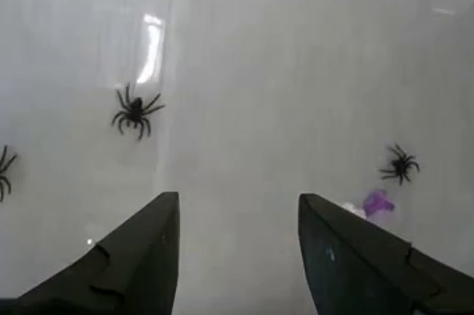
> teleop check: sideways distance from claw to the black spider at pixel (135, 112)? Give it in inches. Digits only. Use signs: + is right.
-2
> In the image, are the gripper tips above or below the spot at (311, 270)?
above
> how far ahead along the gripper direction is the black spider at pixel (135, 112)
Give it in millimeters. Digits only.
158
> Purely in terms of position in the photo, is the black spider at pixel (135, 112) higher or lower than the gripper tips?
higher
